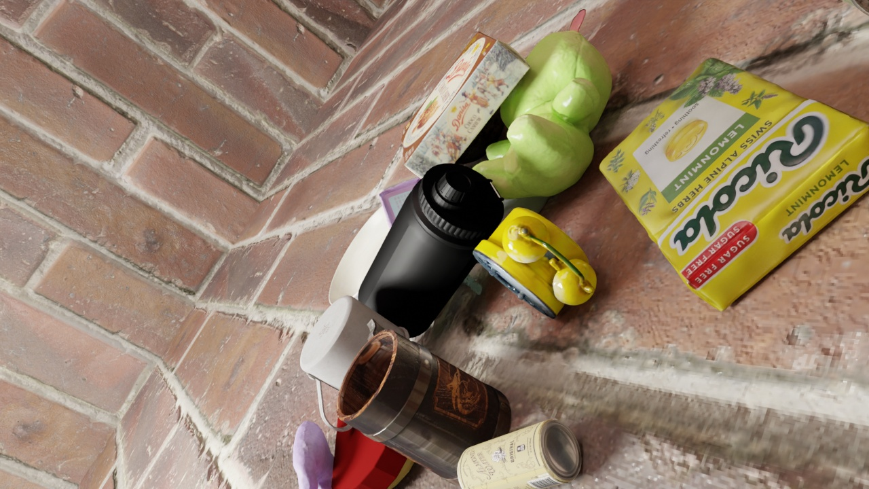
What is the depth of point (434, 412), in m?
0.45
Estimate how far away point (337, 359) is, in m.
0.54
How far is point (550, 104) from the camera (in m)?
0.55
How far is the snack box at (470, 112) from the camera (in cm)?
64.0
